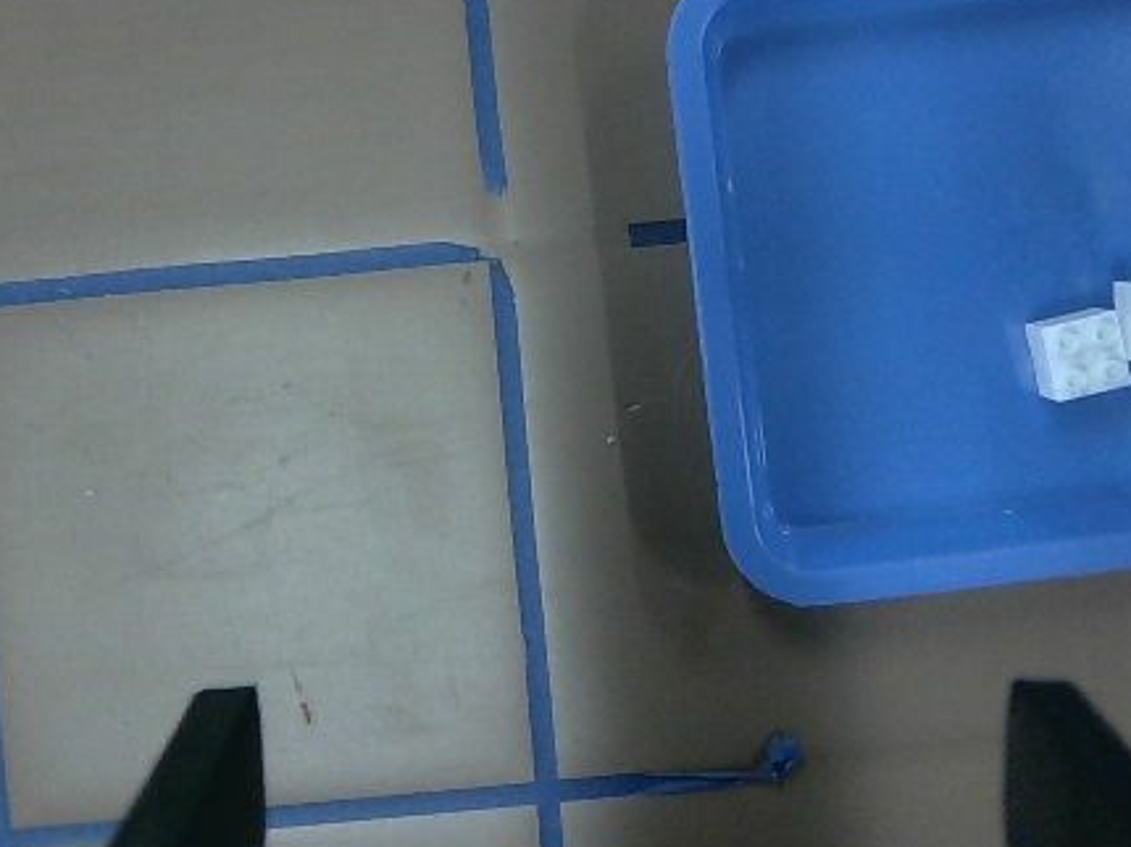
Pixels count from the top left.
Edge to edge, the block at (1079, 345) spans 37 mm.
